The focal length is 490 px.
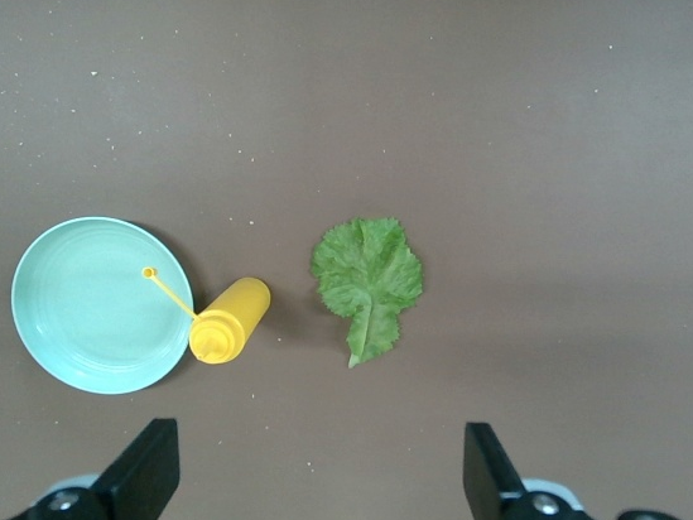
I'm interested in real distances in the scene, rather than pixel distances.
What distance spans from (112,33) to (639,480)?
2.573ft

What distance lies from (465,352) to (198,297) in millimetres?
310

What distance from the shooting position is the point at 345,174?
1.736ft

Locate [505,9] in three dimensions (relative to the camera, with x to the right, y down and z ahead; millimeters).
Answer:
(165, -260, 497)

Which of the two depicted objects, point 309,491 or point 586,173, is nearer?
point 586,173

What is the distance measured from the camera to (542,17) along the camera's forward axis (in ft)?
1.630

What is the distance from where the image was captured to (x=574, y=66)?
1.653ft

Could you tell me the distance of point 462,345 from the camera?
1.827 feet

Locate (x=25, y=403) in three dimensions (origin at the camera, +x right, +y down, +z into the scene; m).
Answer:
(-0.379, 0.170, 0.583)

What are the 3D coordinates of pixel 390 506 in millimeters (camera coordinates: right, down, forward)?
(54, 301, 593)

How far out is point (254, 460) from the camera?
58.7 centimetres

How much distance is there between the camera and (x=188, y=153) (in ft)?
1.735

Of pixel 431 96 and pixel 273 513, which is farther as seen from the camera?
pixel 273 513

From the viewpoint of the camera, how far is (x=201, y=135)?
0.525 meters

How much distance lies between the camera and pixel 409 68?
0.509 metres

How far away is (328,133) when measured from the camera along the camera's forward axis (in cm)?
52.2

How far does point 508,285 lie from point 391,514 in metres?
0.312

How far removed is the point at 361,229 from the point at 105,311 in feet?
0.994

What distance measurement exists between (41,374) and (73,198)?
0.697 feet

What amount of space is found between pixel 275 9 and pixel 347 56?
0.288 ft

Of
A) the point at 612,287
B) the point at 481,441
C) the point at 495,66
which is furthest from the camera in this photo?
the point at 612,287

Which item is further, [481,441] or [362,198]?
[362,198]

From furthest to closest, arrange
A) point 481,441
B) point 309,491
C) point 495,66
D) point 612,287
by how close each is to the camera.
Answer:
point 309,491 > point 612,287 > point 495,66 > point 481,441
